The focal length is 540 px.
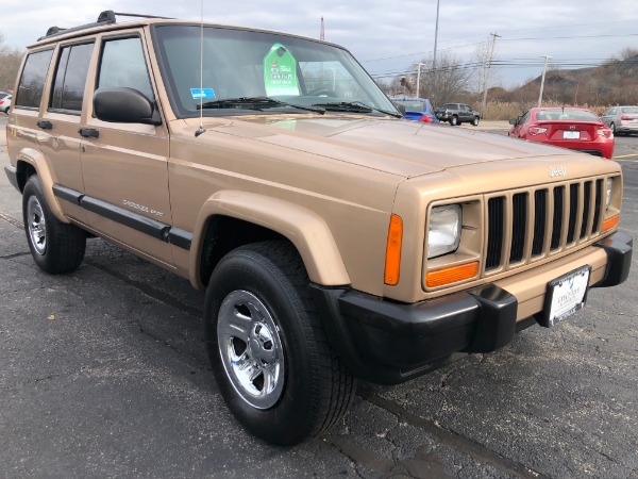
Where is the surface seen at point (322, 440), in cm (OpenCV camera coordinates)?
(2, 92, 247)

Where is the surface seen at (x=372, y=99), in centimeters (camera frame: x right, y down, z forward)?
(38, -99, 380)

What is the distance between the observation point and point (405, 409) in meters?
2.74

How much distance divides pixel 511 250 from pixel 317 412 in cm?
103

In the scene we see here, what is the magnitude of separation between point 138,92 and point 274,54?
3.10 ft

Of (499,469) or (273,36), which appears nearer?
(499,469)

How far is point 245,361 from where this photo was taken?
256 centimetres

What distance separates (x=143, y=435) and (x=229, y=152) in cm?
137

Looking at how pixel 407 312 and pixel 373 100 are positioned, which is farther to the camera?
pixel 373 100

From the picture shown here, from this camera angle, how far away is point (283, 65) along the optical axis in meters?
3.40

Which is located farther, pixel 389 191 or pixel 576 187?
pixel 576 187

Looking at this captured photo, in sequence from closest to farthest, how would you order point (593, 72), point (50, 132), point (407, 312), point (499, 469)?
point (407, 312)
point (499, 469)
point (50, 132)
point (593, 72)

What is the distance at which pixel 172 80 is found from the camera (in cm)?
295

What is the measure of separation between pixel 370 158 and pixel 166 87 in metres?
1.39

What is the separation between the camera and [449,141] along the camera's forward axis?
2654 mm

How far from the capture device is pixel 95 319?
148 inches

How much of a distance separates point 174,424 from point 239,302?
0.70m

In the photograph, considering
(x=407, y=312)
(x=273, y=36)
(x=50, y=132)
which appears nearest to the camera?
(x=407, y=312)

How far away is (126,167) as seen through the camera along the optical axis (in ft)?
10.6

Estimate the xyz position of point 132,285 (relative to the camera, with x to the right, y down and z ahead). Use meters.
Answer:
(-1.55, 0.38, 4.45)

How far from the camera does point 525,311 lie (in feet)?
7.20

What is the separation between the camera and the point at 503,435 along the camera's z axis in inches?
98.7

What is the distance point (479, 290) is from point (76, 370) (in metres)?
2.31
